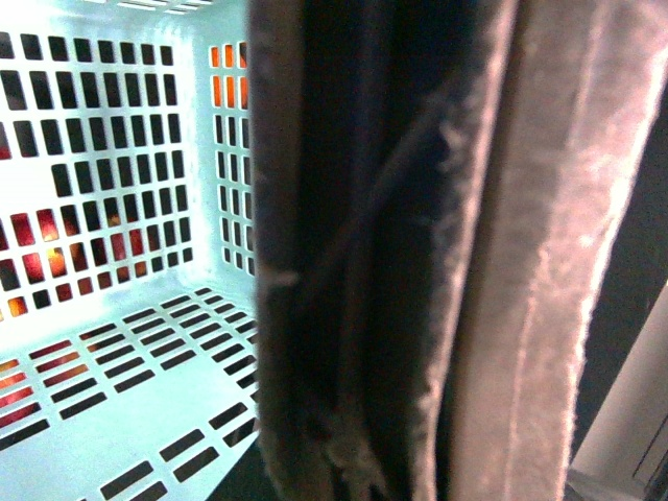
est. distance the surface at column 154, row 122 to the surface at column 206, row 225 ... 3 inches
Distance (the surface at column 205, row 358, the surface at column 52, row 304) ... 4 inches
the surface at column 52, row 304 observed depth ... 11 inches
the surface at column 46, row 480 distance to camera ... 8 inches
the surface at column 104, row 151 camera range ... 11 inches
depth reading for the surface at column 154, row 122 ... 12 inches
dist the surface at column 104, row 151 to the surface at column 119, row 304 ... 4 inches
